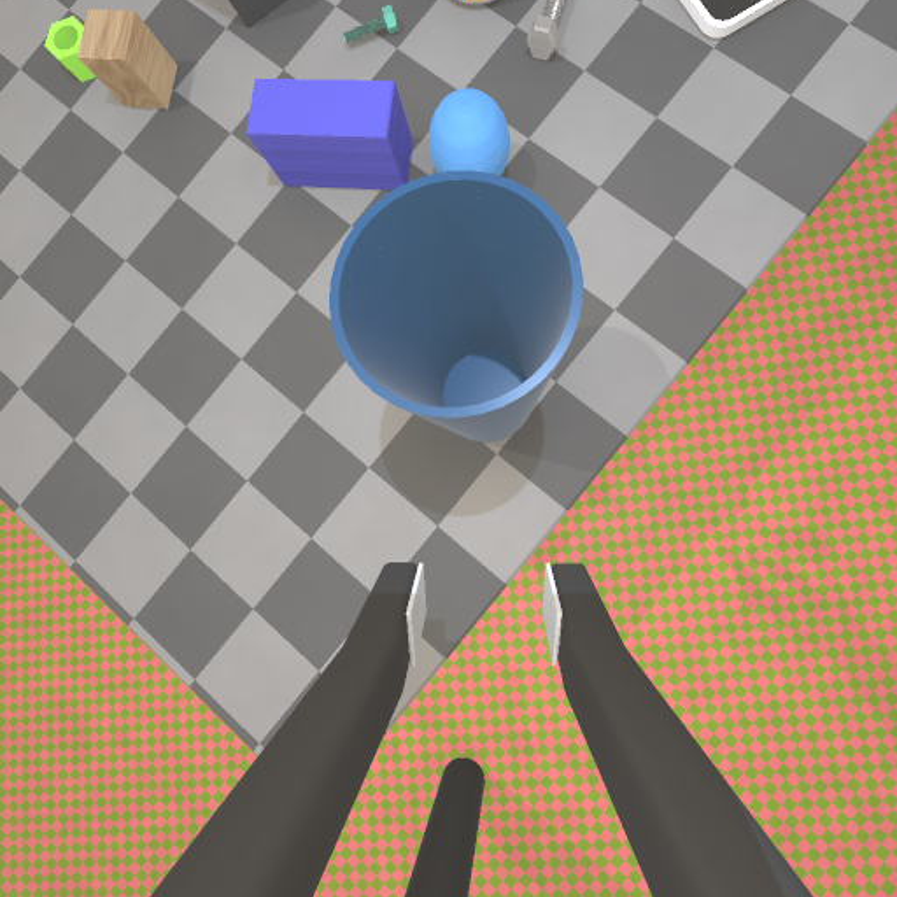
Prompt: am I lined up on the cup to within 1 inch
Answer in JSON.
Response: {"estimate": false}

Prompt: am I lined up on the ball to within 2 inches
Answer in JSON.
Response: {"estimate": false}

Prompt: In the photo, does the block at (127, 58) appear to the left of the hand? Answer in JSON.
Response: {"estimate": true}

Prompt: After a 3 inches push forward along its pointing axis, is the end effector still shy of the cup? Answer in JSON.
Response: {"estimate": true}

Prompt: Shift needed to aim at the surface at (598, 188), excluding any forward motion? Give it in inches. Answer in JSON. Use signs: + is right and up.
Response: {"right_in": 2.5, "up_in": 5.0}

Prompt: How far does the arm still need to advance before the fingertips are even with the nut? Give it in inches. Answer in JSON.
Response: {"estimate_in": 10.5}

